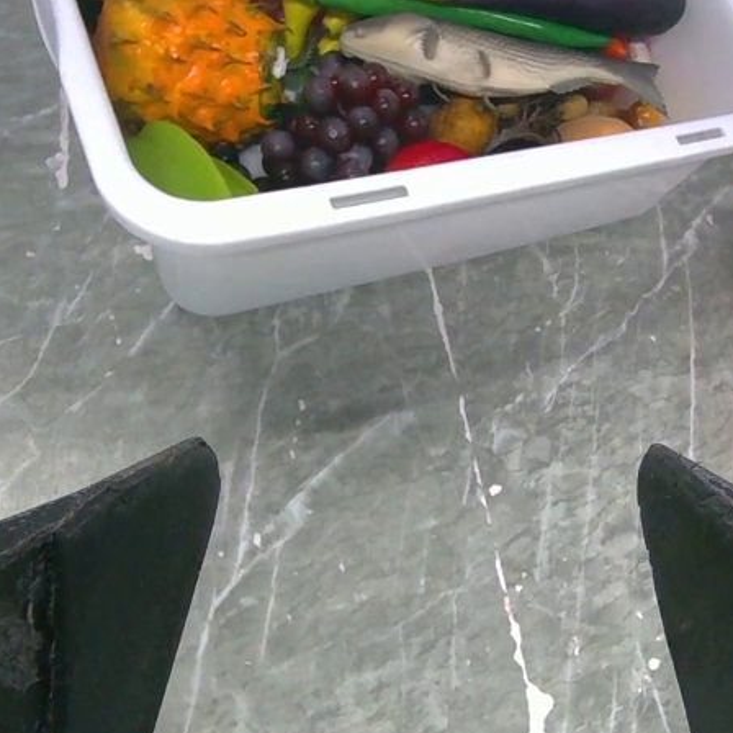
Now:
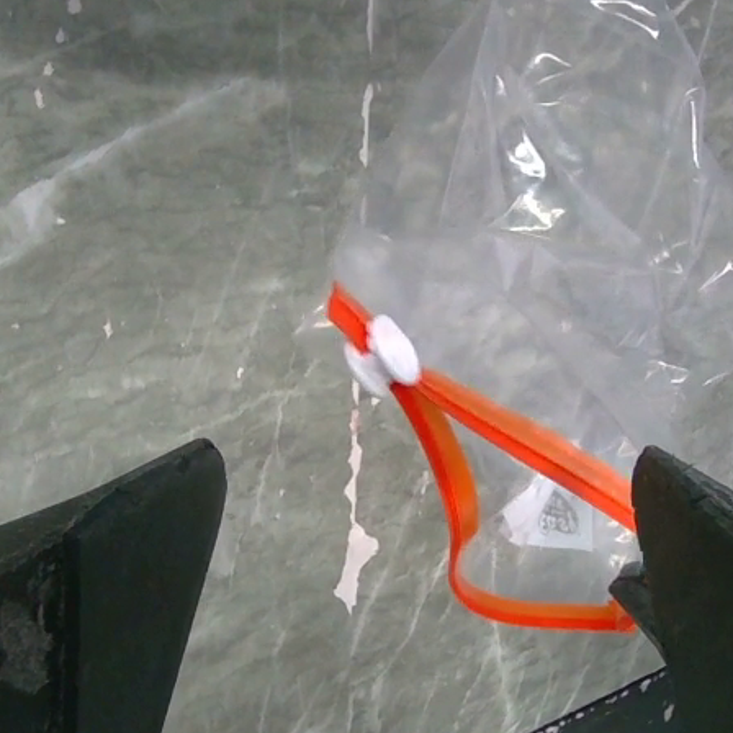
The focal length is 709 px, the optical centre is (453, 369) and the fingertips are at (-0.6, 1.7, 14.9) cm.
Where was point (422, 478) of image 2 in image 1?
[573, 642]
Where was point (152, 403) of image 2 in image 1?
[373, 608]
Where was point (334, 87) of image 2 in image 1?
[440, 404]
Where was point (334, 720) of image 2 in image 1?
out of view
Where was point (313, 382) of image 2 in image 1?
[471, 581]
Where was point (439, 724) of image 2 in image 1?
out of view
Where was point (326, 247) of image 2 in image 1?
[458, 494]
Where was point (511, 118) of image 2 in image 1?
[560, 386]
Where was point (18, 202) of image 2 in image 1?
[289, 506]
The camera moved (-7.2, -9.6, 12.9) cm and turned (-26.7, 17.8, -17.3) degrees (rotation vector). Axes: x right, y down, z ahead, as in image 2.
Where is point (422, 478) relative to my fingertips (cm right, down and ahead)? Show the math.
In image 1: (573, 642)
Lens distortion: small
Corrected for the turn = (573, 642) rotated by (26.7, -17.8, 17.3) degrees = (317, 291)
Parallax in y = 291 - 478 = -187 px
Pixels from centre = 291 - 369 = -78 px
Depth = (focal length · move down - pixels from centre · move ahead) / parallax = (709 · (-9.6) - (-78) · 12.9) / (-187) = (-6806.4 - (-1006.2)) / (-187) = -5800.2 / (-187) = 31.0 cm
Right of the camera = (x - centre x) · depth / focal length = (422 - 453) · 31.0 / 709 = -1.4 cm
Down from the camera = (y - centre y) · depth / focal length = (478 - 369) · 31.0 / 709 = 4.8 cm
From the fingertips = (right, down, depth) - fingertips = (-1.4, 4.8, 31.0) - (-0.6, 1.7, 14.9) = (-0.8, 3.1, 16.1) cm
Would closing now pinch that exact spot? no
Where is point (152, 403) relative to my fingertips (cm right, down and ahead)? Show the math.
In image 1: (373, 608)
Lens distortion: small
Corrected for the turn = (373, 608) rotated by (26.7, -17.8, 17.3) degrees = (118, 205)
Parallax in y = 205 - 403 = -198 px
Pixels from centre = 205 - 369 = -164 px
Depth = (focal length · move down - pixels from centre · move ahead) / parallax = (709 · (-9.6) - (-164) · 12.9) / (-198) = (-6806.4 - (-2115.6)) / (-198) = -4690.8 / (-198) = 23.7 cm
Right of the camera = (x - centre x) · depth / focal length = (152 - 453) · 23.7 / 709 = -10.1 cm
Down from the camera = (y - centre y) · depth / focal length = (403 - 369) · 23.7 / 709 = 1.1 cm
From the fingertips = (right, down, depth) - fingertips = (-10.1, 1.1, 23.7) - (-0.6, 1.7, 14.9) = (-9.5, -0.6, 8.8) cm
Would closing now pinch that exact spot? no
